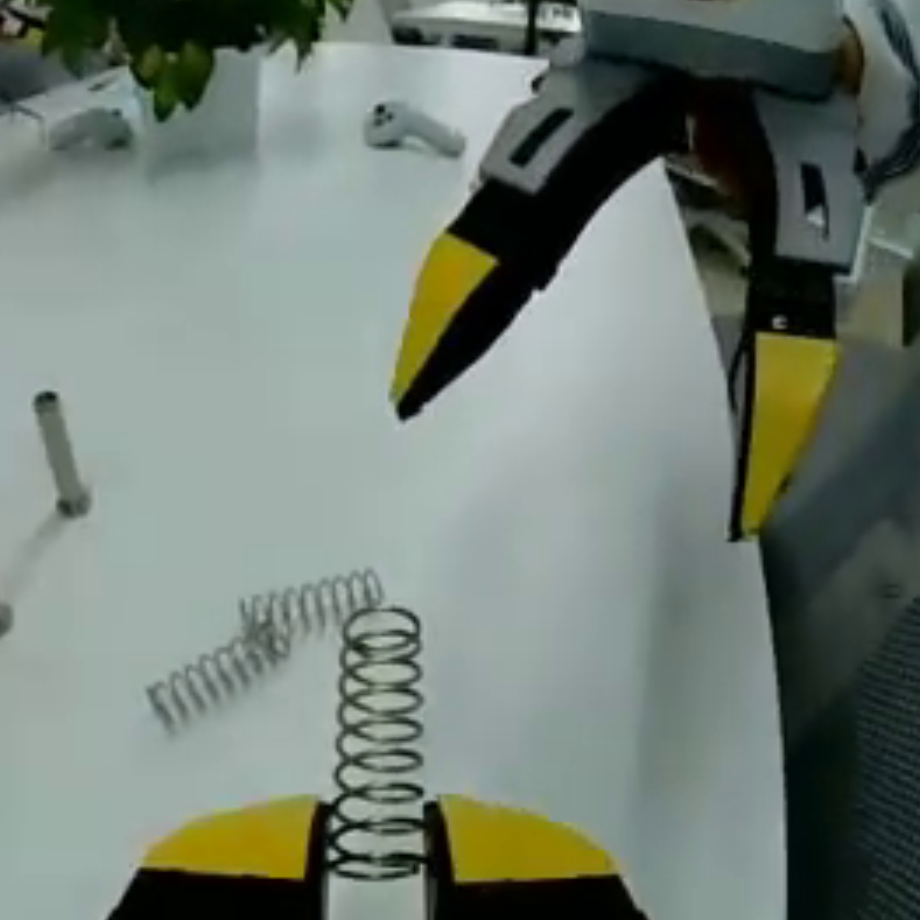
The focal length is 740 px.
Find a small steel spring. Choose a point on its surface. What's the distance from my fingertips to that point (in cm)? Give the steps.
Where the fingertips would meet: at (414, 807), depth ~ 11.6 cm
Small steel spring: at (313, 606), depth ~ 27.6 cm
Ahead = object depth - fingertip depth = 27.6 - 11.6 = 16.0 cm
Right of the fingertips ~ -3.4 cm
Down from the fingertips ~ -0.3 cm
Straight-line distance = sqrt(ahead**2 + right**2 + down**2) = sqrt(16.0**2 + (-3.4)**2 + (-0.3)**2) = 16.4 cm
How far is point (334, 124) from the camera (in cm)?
92.1
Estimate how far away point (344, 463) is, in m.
0.35
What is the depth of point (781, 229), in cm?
16.1
